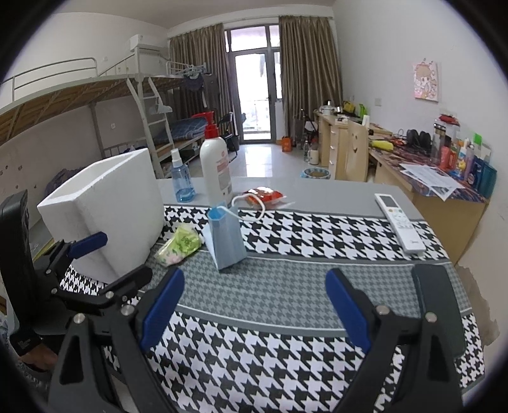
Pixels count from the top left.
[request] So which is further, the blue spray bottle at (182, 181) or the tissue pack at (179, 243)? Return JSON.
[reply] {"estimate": "blue spray bottle"}
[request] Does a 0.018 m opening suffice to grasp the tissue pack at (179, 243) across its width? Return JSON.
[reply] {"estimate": false}
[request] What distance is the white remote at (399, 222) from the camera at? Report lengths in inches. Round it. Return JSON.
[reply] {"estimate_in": 12}
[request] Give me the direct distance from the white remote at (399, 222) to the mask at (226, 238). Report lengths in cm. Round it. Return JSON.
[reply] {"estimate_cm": 31}
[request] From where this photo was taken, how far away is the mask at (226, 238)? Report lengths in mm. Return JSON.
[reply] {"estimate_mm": 242}
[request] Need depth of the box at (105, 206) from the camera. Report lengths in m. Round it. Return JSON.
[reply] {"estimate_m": 0.20}
